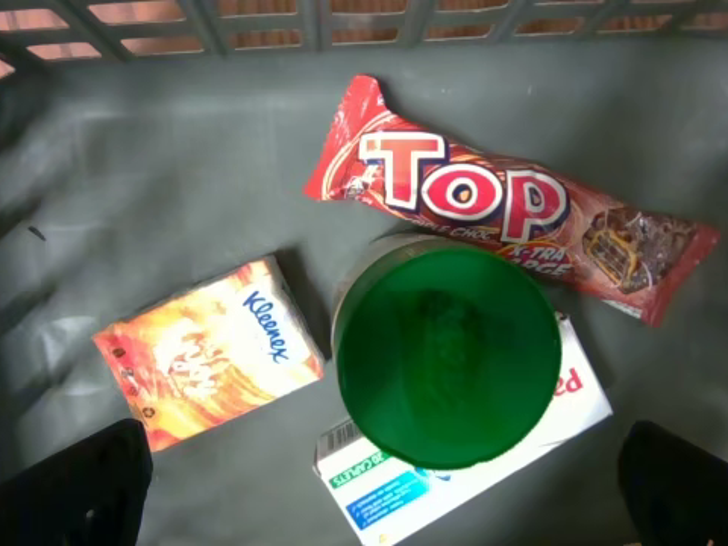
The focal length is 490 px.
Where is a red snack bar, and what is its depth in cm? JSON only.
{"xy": [490, 199], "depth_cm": 19.6}
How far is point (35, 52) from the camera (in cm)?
16.7
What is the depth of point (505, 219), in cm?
19.9
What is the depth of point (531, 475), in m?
0.23
